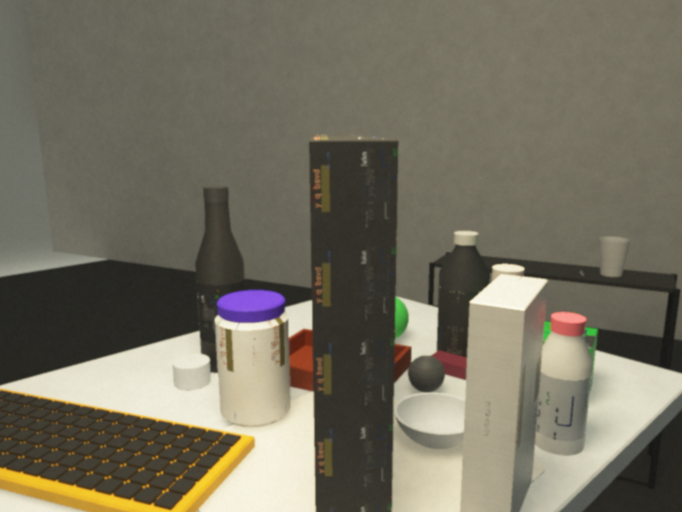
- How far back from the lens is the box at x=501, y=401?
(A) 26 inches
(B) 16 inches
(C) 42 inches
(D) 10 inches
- (B)
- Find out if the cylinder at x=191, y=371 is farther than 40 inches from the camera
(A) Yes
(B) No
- (B)
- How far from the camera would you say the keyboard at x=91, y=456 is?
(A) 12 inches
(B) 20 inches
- (B)
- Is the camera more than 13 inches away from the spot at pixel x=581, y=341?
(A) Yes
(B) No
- (A)
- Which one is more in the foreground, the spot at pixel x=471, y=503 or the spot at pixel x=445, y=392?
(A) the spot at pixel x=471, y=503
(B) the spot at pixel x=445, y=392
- (A)
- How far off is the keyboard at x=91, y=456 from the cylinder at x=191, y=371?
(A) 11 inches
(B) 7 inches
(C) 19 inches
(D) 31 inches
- (B)
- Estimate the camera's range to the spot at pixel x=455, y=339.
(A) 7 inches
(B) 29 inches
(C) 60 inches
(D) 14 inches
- (B)
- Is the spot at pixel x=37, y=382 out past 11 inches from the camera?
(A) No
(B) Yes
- (B)
